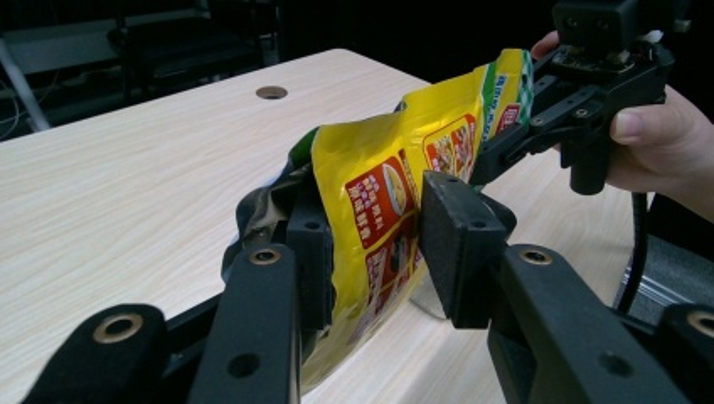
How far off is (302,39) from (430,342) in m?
1.631

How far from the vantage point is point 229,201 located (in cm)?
38.3

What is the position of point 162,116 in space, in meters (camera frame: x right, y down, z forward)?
(-0.264, -0.116, 0.494)

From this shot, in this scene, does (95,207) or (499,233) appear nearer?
(499,233)

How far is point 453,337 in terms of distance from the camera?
11.49 inches

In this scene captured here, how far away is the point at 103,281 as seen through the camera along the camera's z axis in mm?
297

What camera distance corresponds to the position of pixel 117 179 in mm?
392

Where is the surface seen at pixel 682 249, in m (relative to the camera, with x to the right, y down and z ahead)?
(1.140, 0.167, 1.268)

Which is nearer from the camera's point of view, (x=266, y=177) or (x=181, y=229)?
(x=181, y=229)

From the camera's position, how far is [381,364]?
269 mm

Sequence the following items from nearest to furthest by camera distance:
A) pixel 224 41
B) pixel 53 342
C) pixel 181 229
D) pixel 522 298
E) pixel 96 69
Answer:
pixel 522 298 < pixel 53 342 < pixel 181 229 < pixel 224 41 < pixel 96 69

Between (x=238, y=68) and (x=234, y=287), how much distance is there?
4.366ft

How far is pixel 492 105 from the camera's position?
21.2 centimetres

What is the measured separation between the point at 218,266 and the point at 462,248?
11.20 inches

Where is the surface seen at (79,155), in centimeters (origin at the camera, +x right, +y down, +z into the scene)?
(-31.7, -5.3, 41.4)

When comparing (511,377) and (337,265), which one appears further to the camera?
(337,265)

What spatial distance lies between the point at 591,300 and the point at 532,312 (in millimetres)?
11

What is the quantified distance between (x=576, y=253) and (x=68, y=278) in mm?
470

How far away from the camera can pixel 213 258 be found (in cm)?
32.6

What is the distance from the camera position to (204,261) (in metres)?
0.322

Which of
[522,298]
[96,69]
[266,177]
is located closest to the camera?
[522,298]

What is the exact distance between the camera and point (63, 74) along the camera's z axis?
170.7 cm

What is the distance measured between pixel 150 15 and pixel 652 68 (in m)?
1.723
